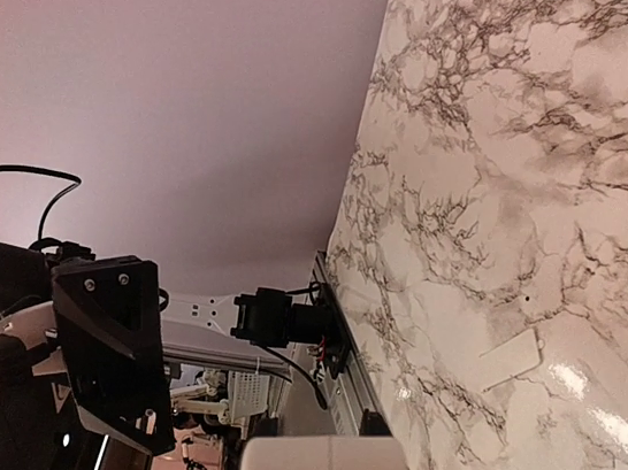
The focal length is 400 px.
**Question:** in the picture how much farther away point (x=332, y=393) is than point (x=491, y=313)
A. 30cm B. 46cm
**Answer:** A

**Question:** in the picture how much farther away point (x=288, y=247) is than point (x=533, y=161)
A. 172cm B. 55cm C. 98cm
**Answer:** B

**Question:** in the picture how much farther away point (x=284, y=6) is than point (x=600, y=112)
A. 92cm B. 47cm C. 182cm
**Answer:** B

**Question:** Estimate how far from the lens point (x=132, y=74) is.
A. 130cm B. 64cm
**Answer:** B

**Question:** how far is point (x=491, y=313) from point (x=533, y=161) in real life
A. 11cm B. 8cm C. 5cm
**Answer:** A

